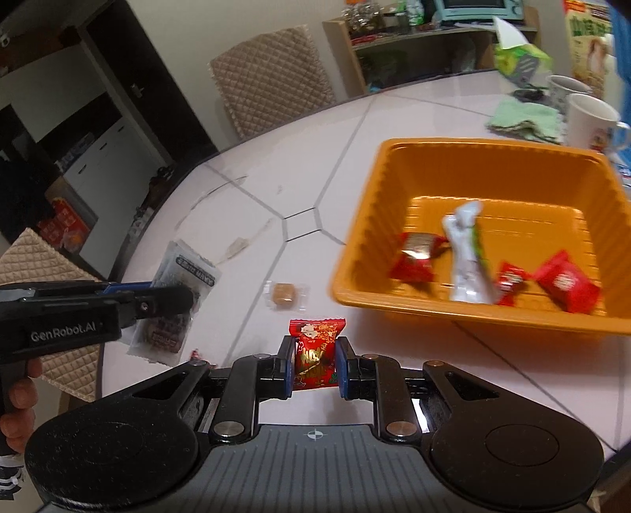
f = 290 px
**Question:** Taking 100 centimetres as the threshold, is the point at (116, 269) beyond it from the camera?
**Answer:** Yep.

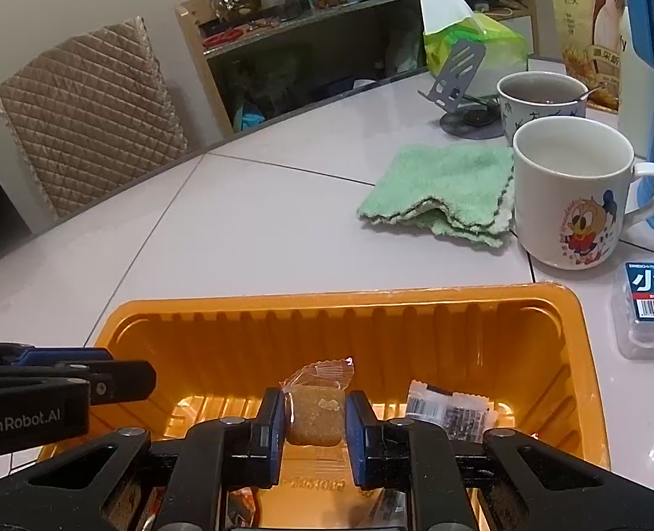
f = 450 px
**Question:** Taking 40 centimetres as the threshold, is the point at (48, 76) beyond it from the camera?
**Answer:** Yep.

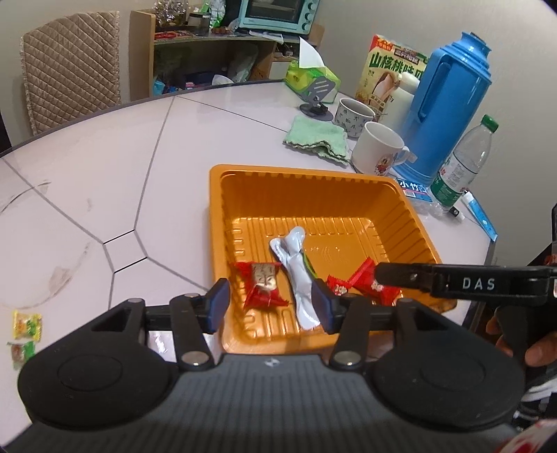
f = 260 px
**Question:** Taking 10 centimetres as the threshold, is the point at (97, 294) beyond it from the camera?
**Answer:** Yep.

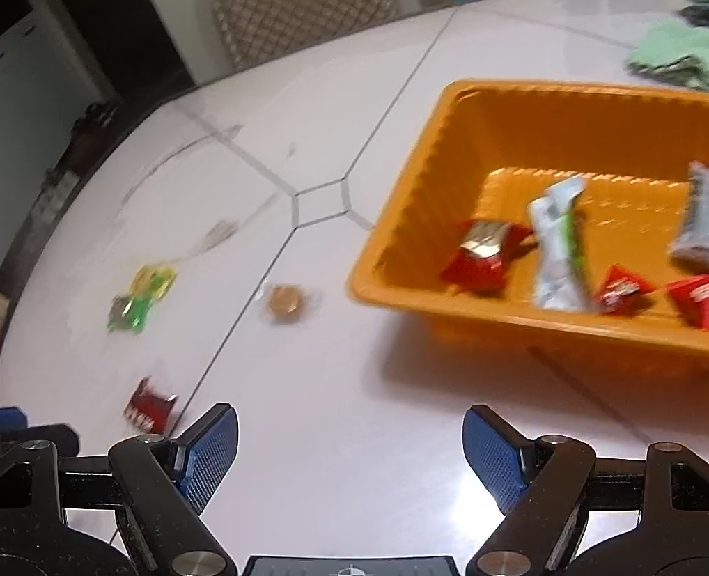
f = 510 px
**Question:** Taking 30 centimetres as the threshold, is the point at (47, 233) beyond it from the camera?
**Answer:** Yep.

